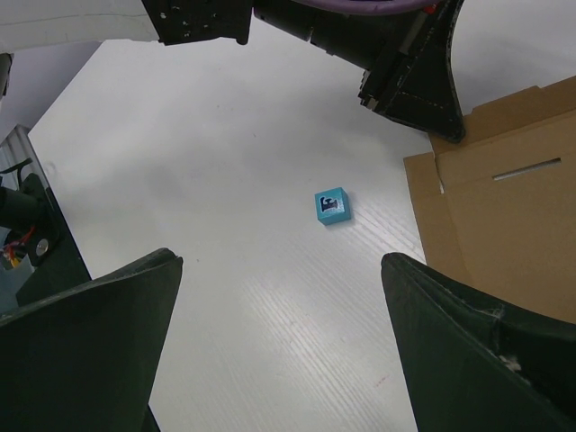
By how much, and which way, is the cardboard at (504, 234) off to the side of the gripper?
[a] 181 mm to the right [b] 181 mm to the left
a
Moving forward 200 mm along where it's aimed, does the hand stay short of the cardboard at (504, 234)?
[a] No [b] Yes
a
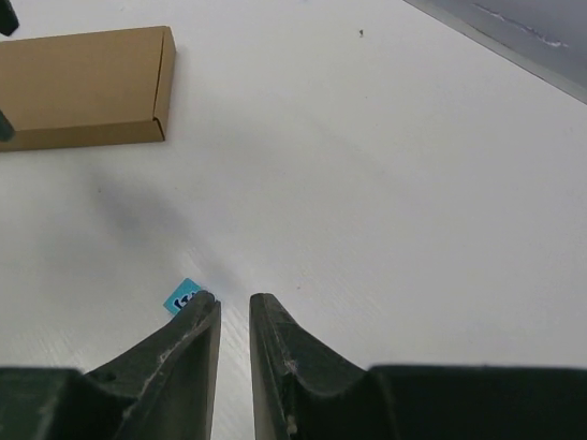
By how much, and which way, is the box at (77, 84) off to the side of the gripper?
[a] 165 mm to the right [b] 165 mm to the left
b
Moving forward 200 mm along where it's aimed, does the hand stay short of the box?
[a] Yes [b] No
a
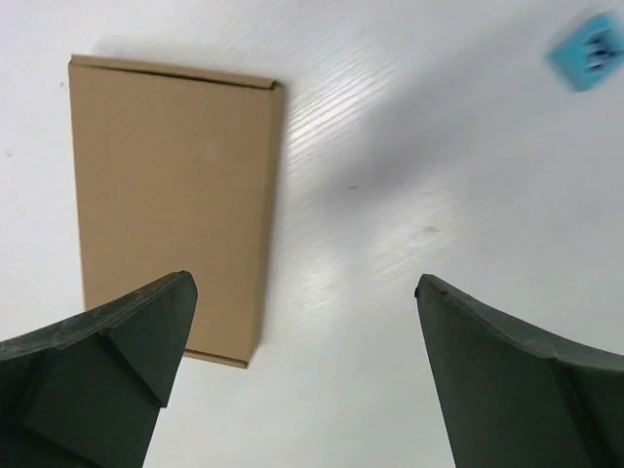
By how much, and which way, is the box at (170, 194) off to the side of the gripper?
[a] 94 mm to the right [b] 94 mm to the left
b
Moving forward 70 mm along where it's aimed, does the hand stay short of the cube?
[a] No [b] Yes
b
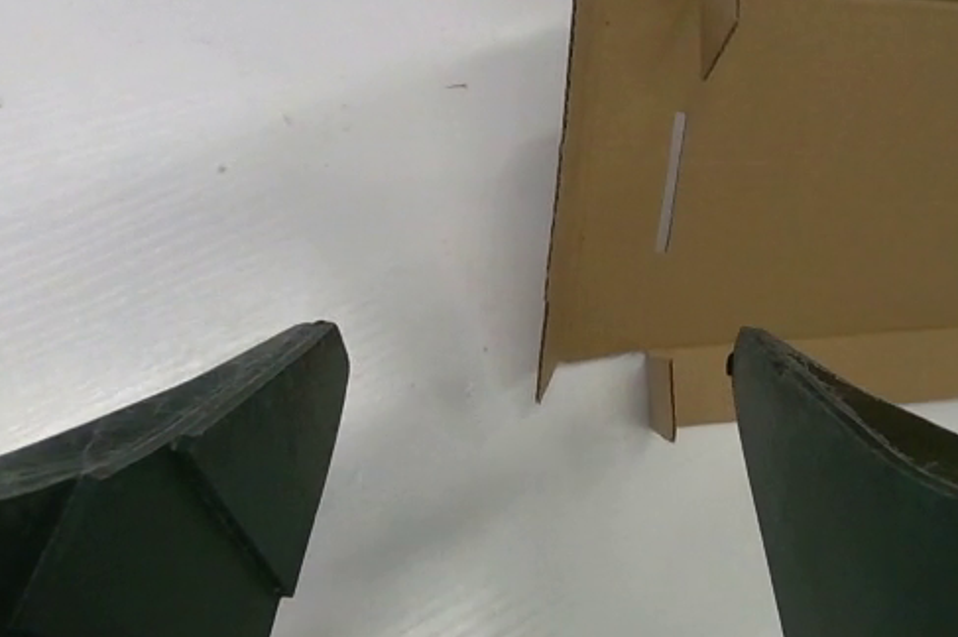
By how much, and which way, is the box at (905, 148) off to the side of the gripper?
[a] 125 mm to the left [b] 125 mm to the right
b
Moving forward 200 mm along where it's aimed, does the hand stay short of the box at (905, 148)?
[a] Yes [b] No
b
